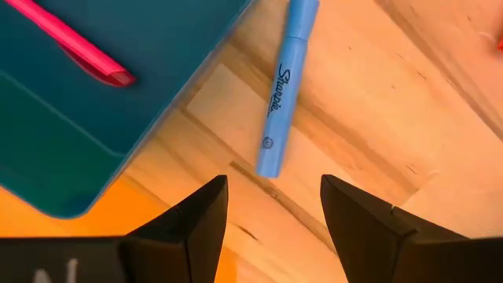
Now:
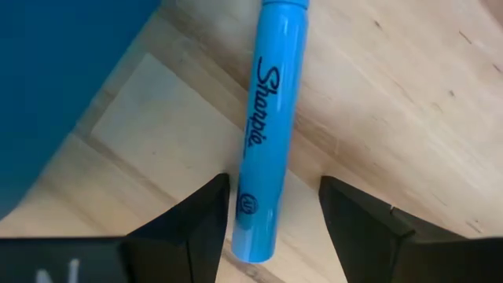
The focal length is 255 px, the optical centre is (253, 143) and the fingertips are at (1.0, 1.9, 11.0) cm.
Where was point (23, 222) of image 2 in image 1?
[147, 164]
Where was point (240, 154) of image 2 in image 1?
[266, 116]
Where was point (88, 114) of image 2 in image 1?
[185, 97]
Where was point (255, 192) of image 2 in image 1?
[272, 136]
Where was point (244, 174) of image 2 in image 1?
[267, 126]
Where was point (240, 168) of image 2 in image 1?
[265, 123]
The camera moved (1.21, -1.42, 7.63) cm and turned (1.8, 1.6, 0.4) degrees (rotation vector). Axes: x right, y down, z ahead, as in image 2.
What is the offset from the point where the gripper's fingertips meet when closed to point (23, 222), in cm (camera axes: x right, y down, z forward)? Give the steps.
In image 1: (147, 164)
Lens distortion: small
Without the rotation = (147, 164) rotated by (-1.8, -1.6, -0.4) degrees = (138, 173)
Shift in x = 138 - 23 = 115 px
Pixels from centre = 138 - 253 = -115 px
Depth = (focal length · move right - pixels from centre · move ahead) / shift = (255 · 1.21 - (-115) · 7.63) / 115 = (308.55 - (-877.45)) / 115 = 1186 / 115 = 10.3 cm
Right of the camera = (x - centre x) · depth / focal length = (23 - 253) · 10.3 / 255 = -9.3 cm
Down from the camera = (y - centre y) · depth / focal length = (222 - 143) · 10.3 / 255 = 3.2 cm
From the fingertips = (right, down, depth) - fingertips = (-9.3, 3.2, 10.3) - (1.0, 1.9, 11.0) = (-10.3, 1.3, -0.7) cm
Between the fingers? no
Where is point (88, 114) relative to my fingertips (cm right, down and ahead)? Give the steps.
In image 1: (185, 97)
Lens distortion: small
Without the rotation = (185, 97) rotated by (-1.8, -1.6, -0.4) degrees = (177, 105)
Shift in x = 177 - 88 = 89 px
Pixels from centre = 177 - 253 = -76 px
Depth = (focal length · move right - pixels from centre · move ahead) / shift = (255 · 1.21 - (-76) · 7.63) / 89 = (308.55 - (-579.88)) / 89 = 888.43 / 89 = 10.0 cm
Right of the camera = (x - centre x) · depth / focal length = (88 - 253) · 10.0 / 255 = -6.5 cm
Down from the camera = (y - centre y) · depth / focal length = (114 - 143) · 10.0 / 255 = -1.1 cm
From the fingertips = (right, down, depth) - fingertips = (-6.5, -1.1, 10.0) - (1.0, 1.9, 11.0) = (-7.5, -3.0, -1.0) cm
Between the fingers? no
